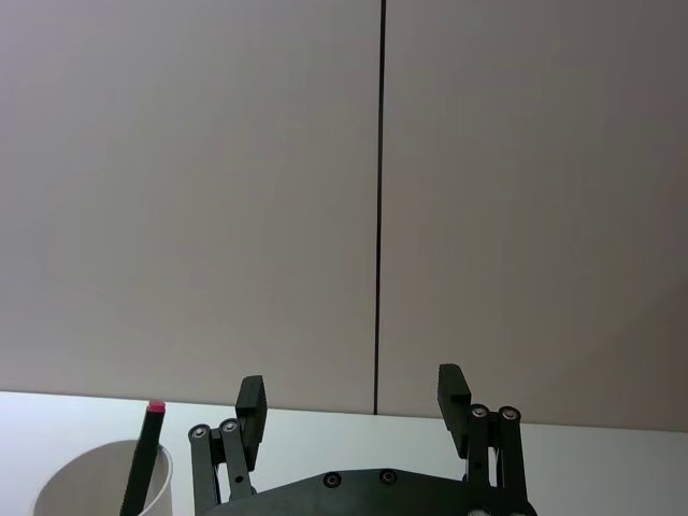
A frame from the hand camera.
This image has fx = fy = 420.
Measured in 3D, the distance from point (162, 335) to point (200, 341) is 0.049 m.
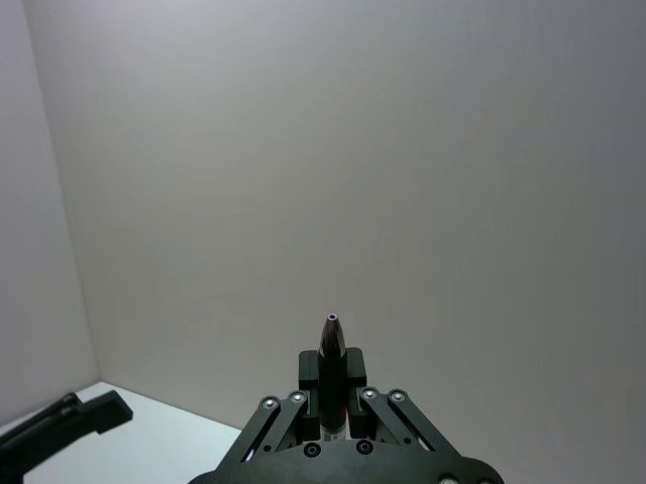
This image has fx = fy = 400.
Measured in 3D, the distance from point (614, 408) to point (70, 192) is 0.956 m.
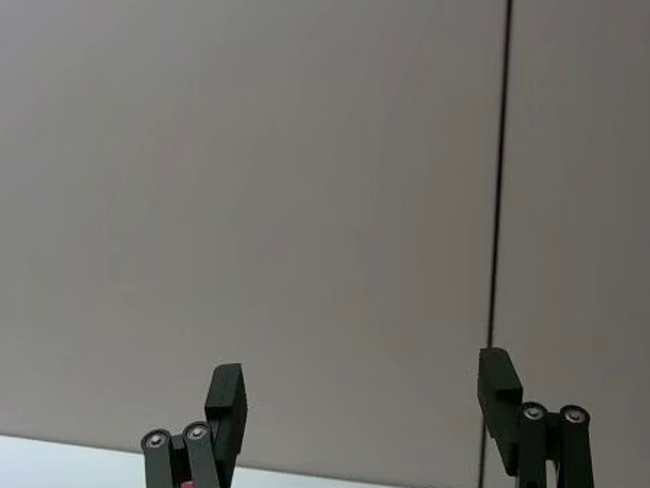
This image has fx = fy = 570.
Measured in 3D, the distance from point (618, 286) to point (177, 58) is 0.358 m.
